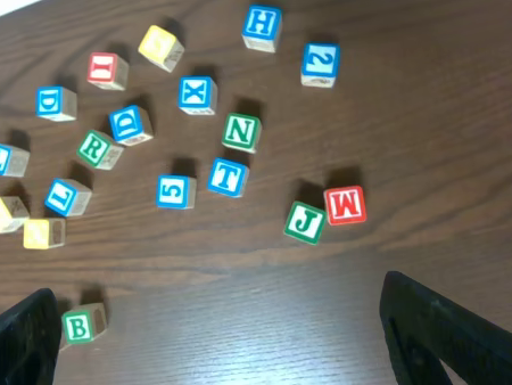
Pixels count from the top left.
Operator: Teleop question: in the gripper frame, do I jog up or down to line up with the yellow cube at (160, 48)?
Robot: up
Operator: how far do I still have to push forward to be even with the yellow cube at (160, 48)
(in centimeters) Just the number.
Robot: 30.9
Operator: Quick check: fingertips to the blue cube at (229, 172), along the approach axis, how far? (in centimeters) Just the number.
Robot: 23.8
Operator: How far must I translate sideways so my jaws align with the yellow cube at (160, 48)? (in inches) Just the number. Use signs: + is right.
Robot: -1.9
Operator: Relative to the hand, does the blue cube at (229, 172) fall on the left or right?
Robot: right
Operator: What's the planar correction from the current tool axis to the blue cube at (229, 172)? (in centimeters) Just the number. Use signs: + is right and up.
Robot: 1.7, -6.5
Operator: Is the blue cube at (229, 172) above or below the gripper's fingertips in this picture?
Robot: above
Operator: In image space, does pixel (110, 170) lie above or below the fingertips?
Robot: above
